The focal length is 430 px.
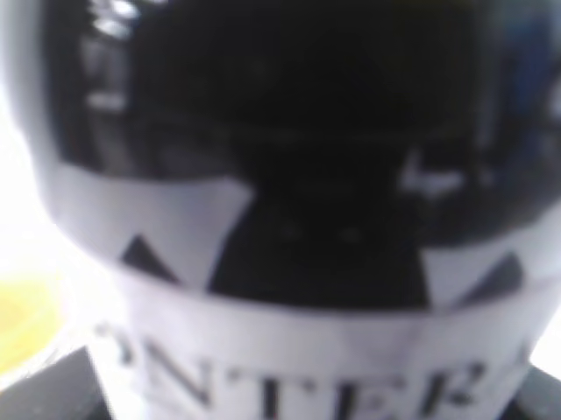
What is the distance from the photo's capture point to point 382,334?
0.06m

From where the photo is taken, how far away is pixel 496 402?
2.57 inches

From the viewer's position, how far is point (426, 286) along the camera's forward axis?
0.06m

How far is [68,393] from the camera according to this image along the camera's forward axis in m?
0.07

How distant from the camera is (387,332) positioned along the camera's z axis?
0.06 meters

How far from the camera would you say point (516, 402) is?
0.07 m

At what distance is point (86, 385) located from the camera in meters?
0.07
